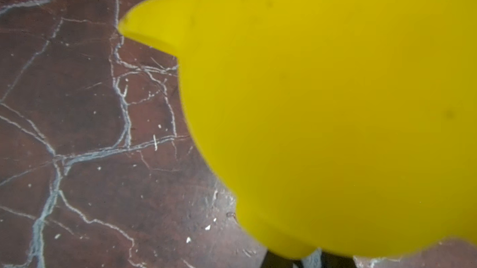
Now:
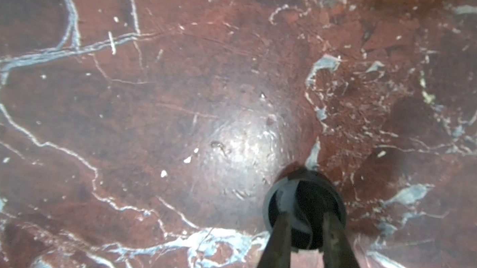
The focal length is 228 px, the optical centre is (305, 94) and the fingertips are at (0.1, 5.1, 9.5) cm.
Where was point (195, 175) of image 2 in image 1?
[213, 239]
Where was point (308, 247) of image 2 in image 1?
out of view
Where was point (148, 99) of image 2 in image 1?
[180, 182]
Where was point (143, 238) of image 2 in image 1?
out of view
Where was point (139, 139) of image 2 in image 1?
[170, 213]
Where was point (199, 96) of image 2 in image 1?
[218, 178]
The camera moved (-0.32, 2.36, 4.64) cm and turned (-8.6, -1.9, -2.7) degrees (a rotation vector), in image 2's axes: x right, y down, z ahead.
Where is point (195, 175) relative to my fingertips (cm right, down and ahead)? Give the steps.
Match in image 1: (213, 239)
Lens distortion: small
Without the rotation = (213, 239) rotated by (8.6, 1.9, 2.7) degrees = (223, 190)
Parallax in x = 223 - 195 = 28 px
Pixels from centre = 223 - 305 = -82 px
Depth = (focal length * move right - pixels from centre * move ahead) / parallax = (228 * (-0.32) - (-82) * 4.64) / 28 = (-72.96 - (-380.48)) / 28 = 307.52 / 28 = 11.0 cm
Right of the camera: about -5.3 cm
Down from the camera: about 3.7 cm
Offset = (right, down, depth) - fingertips = (-5.3, 3.7, 11.0) - (0.1, 5.1, 9.5) = (-5.4, -1.4, 1.5) cm
Would the fingertips close on that exact spot? no
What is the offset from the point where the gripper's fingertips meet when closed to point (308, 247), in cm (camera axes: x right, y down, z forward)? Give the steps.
Match in image 1: out of view, so can't triangulate
Estimated depth: about 10.1 cm
Right of the camera: about 0.1 cm
Down from the camera: about 6.4 cm
Offset = (right, down, depth) - fingertips = (0.1, 6.4, 10.1) - (0.1, 5.1, 9.5) = (0.0, 1.3, 0.6) cm
Would the fingertips close on that exact spot? maybe
